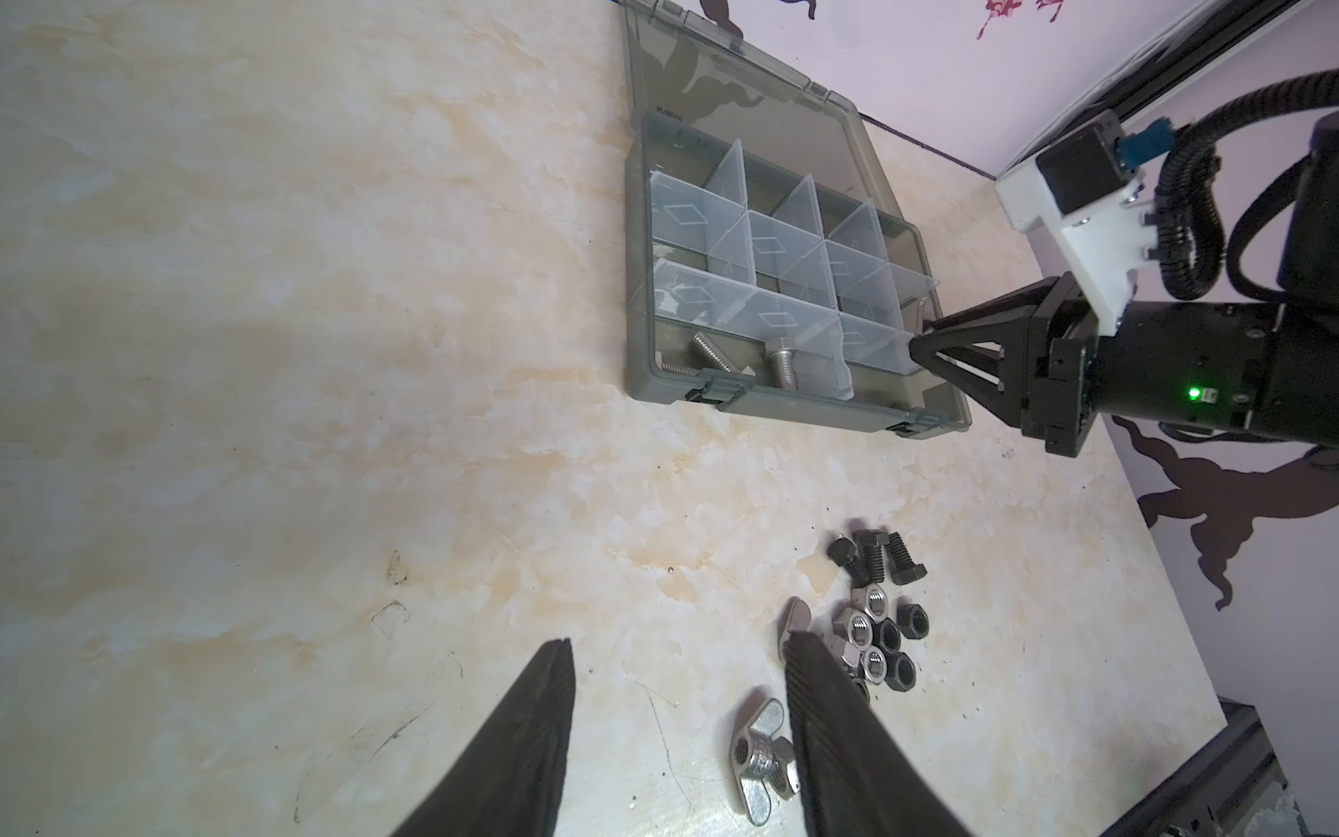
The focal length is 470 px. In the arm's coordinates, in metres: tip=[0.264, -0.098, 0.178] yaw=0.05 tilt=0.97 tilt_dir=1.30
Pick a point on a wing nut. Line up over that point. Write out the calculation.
Wing nut: at (760, 754)
Spot straight below the gripper: (525, 648)
Offset right in the picture ~ 0.128 m
Offset up in the picture ~ -0.049 m
Picture right, in the arm's axes = (cos(yaw), sin(yaw)) = (cos(0.05), sin(0.05)) = (0.999, 0.050)
Picture up, in the arm's axes = (-sin(yaw), cos(yaw)) = (-0.050, 0.999)
Move = offset right * picture right + offset up * picture up = 0.128 * (0.999, 0.050) + (-0.049) * (-0.050, 0.999) = (0.130, -0.043) m
New position = tip + move = (0.264, -0.098) + (0.130, -0.043) = (0.394, -0.141) m
Length of the move = sqrt(0.130**2 + (-0.043)**2) = 0.137 m
Lined up to begin with (within 0.02 m)? 0.137 >= 0.02, so no
